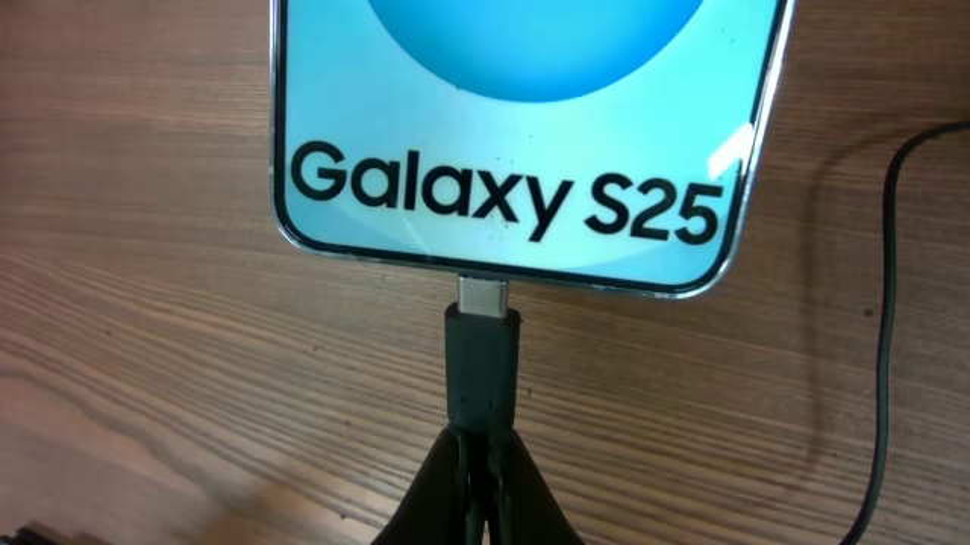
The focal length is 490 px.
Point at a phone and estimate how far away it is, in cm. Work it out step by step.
Pixel: (517, 137)
Opposite edges: (273, 149), (758, 149)
Span in the image = 758 - 273 = 485 px
Real span ≈ 6.9 cm
Distance from the camera = focal length × real span / span in the image = 490 × 6.9 / 485 = 7.0 cm
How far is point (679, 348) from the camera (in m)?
0.256
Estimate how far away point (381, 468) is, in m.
0.309
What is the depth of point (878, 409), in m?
0.228
